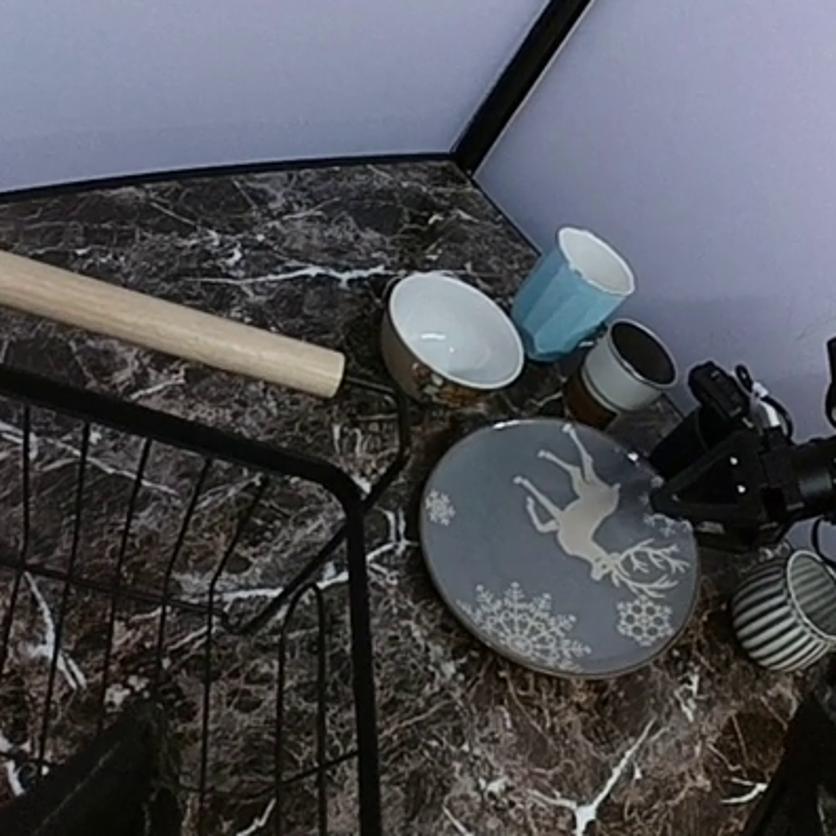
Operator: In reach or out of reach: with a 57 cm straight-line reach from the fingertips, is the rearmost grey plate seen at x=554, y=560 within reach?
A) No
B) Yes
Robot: B
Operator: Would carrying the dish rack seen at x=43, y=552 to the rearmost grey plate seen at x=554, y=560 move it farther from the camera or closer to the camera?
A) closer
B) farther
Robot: B
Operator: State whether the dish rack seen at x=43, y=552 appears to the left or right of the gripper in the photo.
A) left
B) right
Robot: A
